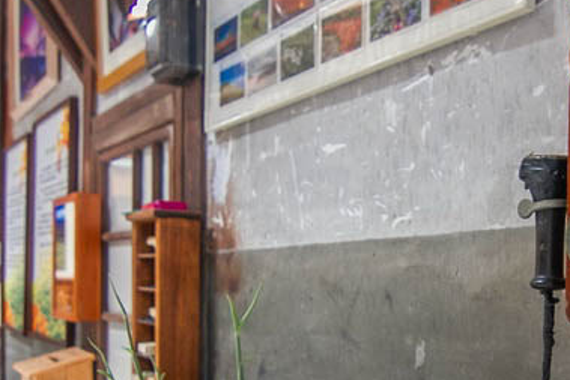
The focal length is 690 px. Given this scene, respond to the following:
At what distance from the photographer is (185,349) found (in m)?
2.43

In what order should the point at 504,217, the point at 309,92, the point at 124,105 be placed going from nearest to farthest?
1. the point at 504,217
2. the point at 309,92
3. the point at 124,105

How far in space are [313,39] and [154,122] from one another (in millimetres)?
1180

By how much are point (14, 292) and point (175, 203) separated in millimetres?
3407

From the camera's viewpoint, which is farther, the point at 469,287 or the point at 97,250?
the point at 97,250

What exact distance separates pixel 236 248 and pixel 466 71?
111 cm

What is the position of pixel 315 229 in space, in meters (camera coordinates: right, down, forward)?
(0.09, 0.11, 1.87)

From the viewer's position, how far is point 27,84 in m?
5.44

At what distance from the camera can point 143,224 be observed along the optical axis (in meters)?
2.66

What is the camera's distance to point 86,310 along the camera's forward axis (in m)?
3.66

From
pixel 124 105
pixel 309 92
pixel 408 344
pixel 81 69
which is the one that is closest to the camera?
pixel 408 344

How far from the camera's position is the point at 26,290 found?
5122mm

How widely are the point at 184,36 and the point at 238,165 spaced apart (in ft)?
1.74

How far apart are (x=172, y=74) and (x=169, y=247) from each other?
606 millimetres

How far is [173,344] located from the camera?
7.91ft

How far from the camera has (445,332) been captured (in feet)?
4.54

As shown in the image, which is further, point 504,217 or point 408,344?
point 408,344

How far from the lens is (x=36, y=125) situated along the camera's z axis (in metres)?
5.11

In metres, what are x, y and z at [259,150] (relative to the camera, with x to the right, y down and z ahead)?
(-0.06, -0.11, 2.18)

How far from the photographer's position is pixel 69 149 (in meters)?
4.28

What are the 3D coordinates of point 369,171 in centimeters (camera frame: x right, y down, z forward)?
(21, -4, 167)

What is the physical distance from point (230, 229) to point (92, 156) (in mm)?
1720

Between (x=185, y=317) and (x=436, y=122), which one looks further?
(x=185, y=317)
